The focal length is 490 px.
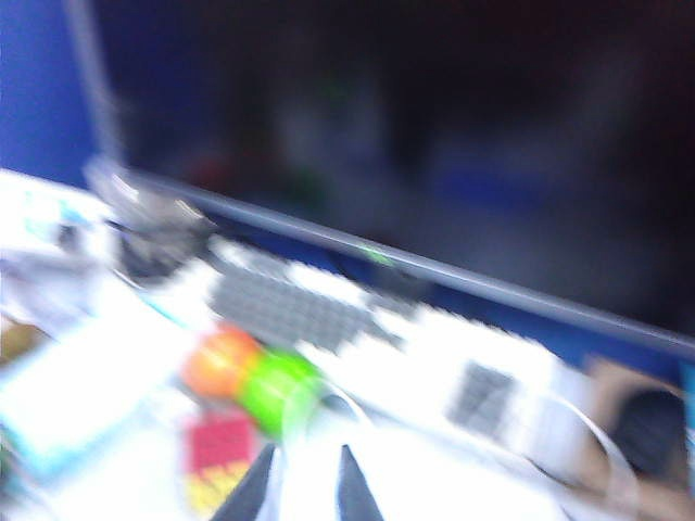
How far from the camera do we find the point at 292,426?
45.7cm

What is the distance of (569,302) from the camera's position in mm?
395

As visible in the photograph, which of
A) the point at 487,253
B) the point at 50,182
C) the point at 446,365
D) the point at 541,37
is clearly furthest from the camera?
the point at 50,182

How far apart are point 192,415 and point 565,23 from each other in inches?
17.72

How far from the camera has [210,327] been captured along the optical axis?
503 mm

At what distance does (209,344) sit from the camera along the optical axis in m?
0.482

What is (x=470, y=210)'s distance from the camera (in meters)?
0.386

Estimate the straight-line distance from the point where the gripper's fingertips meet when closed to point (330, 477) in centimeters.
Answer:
39.0

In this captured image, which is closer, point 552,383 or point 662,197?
point 662,197

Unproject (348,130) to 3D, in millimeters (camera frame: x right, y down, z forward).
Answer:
(-5, -102, 394)

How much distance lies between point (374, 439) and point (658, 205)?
0.320m

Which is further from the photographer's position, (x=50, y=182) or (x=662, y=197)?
(x=50, y=182)

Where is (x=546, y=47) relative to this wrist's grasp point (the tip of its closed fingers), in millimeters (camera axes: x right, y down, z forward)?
(127, -167, 208)

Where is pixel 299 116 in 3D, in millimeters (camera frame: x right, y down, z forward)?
(-45, -117, 406)

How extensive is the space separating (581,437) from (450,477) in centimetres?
13.6

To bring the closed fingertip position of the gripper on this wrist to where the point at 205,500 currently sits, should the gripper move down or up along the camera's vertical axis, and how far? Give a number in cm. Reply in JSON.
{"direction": "down", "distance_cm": 16.3}

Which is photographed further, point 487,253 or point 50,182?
point 50,182

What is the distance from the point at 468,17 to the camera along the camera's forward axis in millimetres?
314

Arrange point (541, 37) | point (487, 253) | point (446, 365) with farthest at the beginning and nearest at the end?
1. point (446, 365)
2. point (487, 253)
3. point (541, 37)

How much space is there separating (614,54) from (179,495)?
18.30 inches

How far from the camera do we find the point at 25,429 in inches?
16.68

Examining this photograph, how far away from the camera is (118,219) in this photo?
64.1cm

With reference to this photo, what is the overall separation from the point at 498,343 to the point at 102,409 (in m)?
0.394

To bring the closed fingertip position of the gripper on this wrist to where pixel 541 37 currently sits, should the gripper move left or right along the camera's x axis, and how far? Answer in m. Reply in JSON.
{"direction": "right", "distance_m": 0.123}

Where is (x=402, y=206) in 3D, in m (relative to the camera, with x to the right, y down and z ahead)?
(0.041, -0.044, 0.412)

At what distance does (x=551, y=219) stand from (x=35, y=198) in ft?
1.960

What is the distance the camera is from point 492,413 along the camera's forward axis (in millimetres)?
476
